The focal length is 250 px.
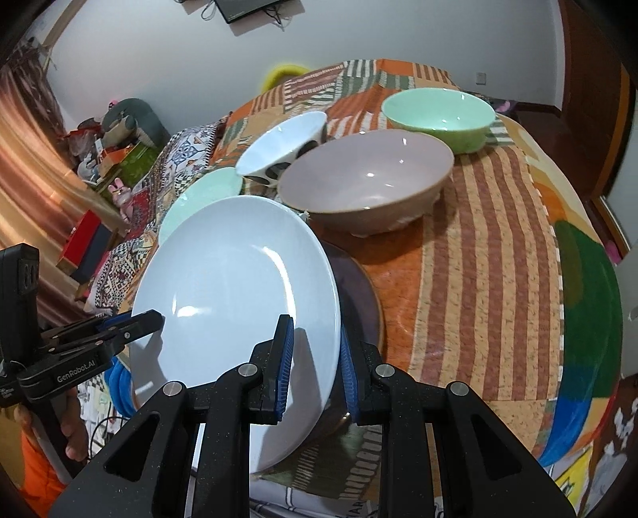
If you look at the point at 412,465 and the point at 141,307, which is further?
the point at 141,307

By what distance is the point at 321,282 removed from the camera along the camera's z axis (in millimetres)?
120

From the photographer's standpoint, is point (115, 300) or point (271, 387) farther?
point (115, 300)

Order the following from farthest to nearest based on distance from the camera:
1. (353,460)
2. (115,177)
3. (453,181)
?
(115,177) > (453,181) > (353,460)

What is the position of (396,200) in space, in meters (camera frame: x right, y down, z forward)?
(0.052, -0.040, 0.142)

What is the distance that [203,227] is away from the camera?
17.6 cm

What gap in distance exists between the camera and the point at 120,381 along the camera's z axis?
243mm

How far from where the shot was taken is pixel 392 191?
224mm

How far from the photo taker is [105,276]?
63.1 cm

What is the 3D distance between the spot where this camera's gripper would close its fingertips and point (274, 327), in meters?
0.026

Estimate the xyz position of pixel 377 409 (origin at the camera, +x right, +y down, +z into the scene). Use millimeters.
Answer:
(19, 43, 63)

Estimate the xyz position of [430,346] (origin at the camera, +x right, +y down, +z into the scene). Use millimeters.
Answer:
(77, 53, 141)

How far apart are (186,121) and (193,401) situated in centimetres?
180.3

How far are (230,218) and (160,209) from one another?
718 millimetres

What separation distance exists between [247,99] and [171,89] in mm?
539

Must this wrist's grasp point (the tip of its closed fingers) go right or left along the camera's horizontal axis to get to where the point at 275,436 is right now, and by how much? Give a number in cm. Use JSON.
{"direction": "left", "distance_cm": 1.9}

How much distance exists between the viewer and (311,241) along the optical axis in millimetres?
127

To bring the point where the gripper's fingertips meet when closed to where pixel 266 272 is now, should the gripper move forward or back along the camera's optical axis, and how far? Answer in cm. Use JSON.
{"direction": "forward", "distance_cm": 2.2}

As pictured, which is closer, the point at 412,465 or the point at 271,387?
the point at 412,465

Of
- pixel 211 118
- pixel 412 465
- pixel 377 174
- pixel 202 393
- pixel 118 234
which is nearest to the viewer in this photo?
pixel 412 465

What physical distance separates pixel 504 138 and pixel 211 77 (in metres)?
1.563

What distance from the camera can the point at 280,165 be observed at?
258 millimetres

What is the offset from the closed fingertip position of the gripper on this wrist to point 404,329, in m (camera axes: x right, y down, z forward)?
(0.060, 0.007, 0.023)

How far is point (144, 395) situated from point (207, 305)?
96 mm

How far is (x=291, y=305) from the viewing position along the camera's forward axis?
0.448 feet

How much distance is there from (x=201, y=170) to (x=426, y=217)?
2.264ft

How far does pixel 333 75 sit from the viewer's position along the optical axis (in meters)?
0.559
